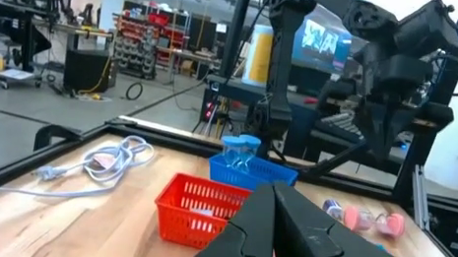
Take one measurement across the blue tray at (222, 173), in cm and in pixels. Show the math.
Actual size ≈ 17.2 cm
Opposite edges: (210, 170), (296, 177)
Apparent size = √((296 − 210)² + (177 − 170)²) = 86 px
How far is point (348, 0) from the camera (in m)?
0.560
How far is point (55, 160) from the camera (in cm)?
55.1
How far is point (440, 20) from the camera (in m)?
0.423
